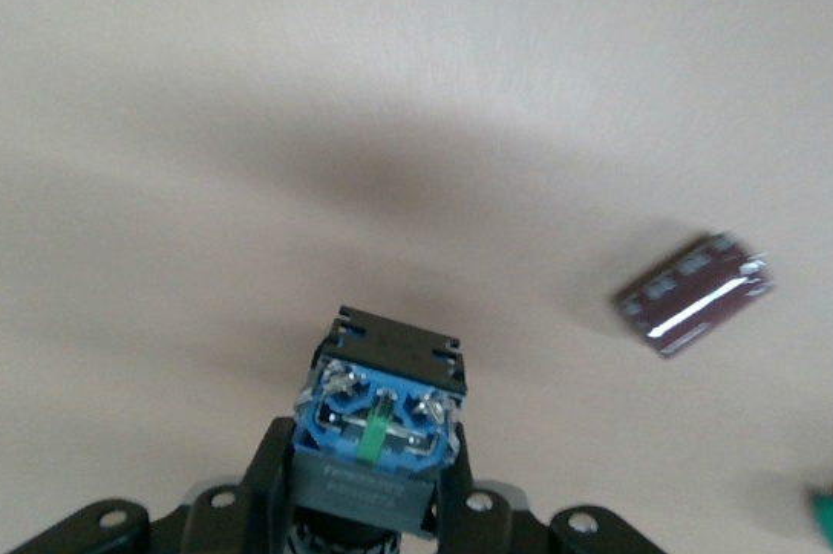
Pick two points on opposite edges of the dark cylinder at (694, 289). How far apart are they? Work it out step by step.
Actual size ≈ 5.6 cm
Opposite edges: (632, 331), (751, 251)
Size in the image = sqrt((751 - 632)^2 + (331 - 251)^2) = 143 px
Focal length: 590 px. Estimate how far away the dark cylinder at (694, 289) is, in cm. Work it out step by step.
Depth = focal length * actual size / size in the image = 590 * 5.6 / 143 = 23.1 cm
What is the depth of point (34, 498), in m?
0.289
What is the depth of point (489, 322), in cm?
26.3
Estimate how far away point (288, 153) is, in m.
0.249
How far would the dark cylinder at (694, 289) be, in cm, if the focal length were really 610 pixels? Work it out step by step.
Depth = focal length * actual size / size in the image = 610 * 5.6 / 143 = 23.9 cm
